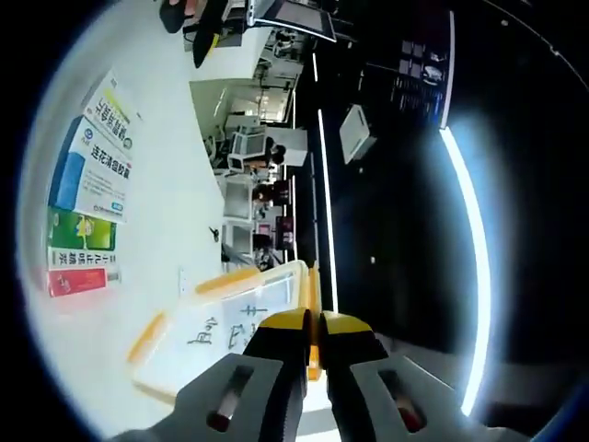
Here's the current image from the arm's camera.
[INFO] the spot at pixel (209, 175)-the white desk at (170, 198) closer to camera: The white desk at (170, 198).
[INFO] distance from the spot at pixel (238, 68) to the white desk at (170, 198): 1702 mm.
[INFO] camera range to the spot at pixel (167, 192): 378 mm.
[INFO] depth to the spot at pixel (238, 68): 1298 mm.
[INFO] closest to lens, the spot at pixel (182, 87) or the spot at pixel (480, 234): The spot at pixel (182, 87).
[INFO] lens-to-spot at pixel (161, 205) distance: 352 mm.
[INFO] the spot at pixel (240, 158) camera depth: 2558 mm.
[INFO] Euclidean distance the spot at pixel (182, 87) to the spot at pixel (167, 192): 283 mm.
